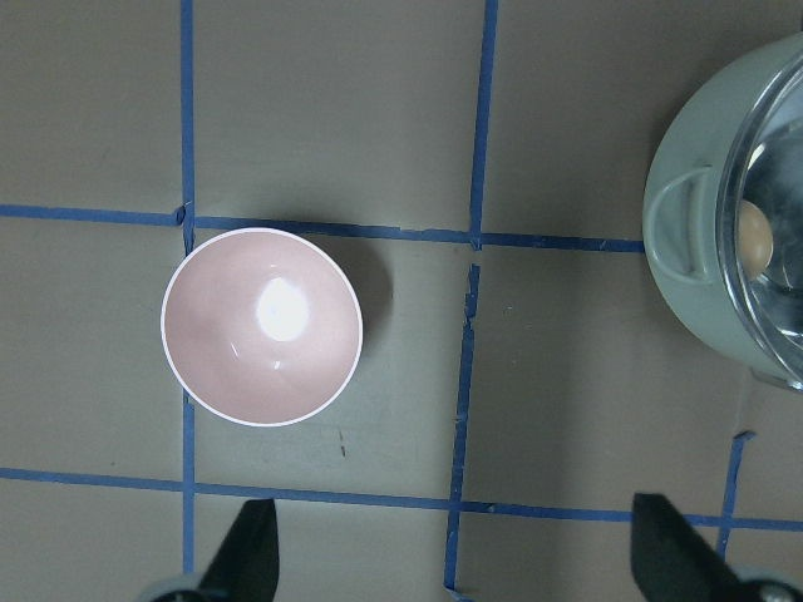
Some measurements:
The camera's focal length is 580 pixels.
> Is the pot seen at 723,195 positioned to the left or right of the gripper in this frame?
right
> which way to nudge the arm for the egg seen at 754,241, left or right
right
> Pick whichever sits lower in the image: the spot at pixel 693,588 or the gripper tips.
The spot at pixel 693,588.
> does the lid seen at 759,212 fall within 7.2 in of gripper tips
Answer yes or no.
No.
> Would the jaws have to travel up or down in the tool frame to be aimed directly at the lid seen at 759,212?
up
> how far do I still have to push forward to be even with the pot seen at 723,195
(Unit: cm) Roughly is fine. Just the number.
20
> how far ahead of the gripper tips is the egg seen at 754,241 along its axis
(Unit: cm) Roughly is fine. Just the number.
25
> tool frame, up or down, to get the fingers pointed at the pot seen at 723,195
up
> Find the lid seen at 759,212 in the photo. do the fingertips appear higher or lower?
Lower.
